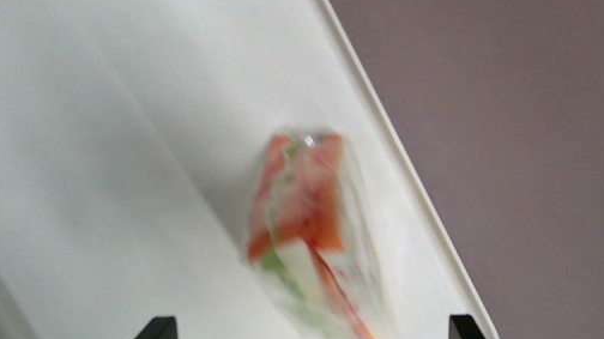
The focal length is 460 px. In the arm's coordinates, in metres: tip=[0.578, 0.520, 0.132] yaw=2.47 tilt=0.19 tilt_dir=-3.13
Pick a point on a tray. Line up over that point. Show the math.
Tray: at (102, 112)
Going straight down, the gripper lands at: (307, 270)
Error right in the image ≈ -0.116 m
Error up in the image ≈ 0.084 m
Image right, in the arm's axes = (cos(yaw), sin(yaw)) = (cos(2.47), sin(2.47)) = (-0.783, 0.622)
Image up, in the arm's axes = (-sin(yaw), cos(yaw)) = (-0.622, -0.783)
Move = error right * image right + error up * image up = -0.116 * (-0.783, 0.622) + 0.084 * (-0.622, -0.783) = (0.039, -0.138) m
Target = tip + move = (0.578, 0.520) + (0.039, -0.138) = (0.617, 0.382) m
Distance to move = sqrt(0.039^2 + (-0.138)^2) = 0.143 m
Lined up before the move (within 0.02 m)? 0.143 >= 0.02, so no
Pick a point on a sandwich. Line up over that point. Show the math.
Sandwich: at (312, 244)
Going straight down, the gripper lands at: (307, 270)
Error right in the image ≈ 0.002 m
Error up in the image ≈ 0.013 m
Image right, in the arm's axes = (cos(yaw), sin(yaw)) = (cos(2.47), sin(2.47)) = (-0.783, 0.622)
Image up, in the arm's axes = (-sin(yaw), cos(yaw)) = (-0.622, -0.783)
Move = error right * image right + error up * image up = 0.002 * (-0.783, 0.622) + 0.013 * (-0.622, -0.783) = (-0.010, -0.009) m
Target = tip + move = (0.578, 0.520) + (-0.010, -0.009) = (0.568, 0.511) m
Distance to move = sqrt((-0.010)^2 + (-0.009)^2) = 0.013 m
Lined up before the move (within 0.02 m)? 0.013 < 0.02, so yes
